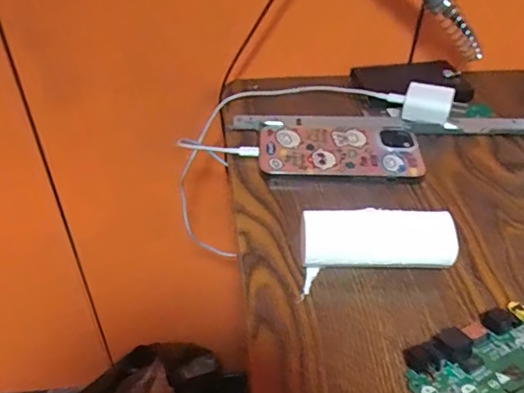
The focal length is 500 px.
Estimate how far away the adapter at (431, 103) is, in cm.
48.7
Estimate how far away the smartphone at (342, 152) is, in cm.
45.6
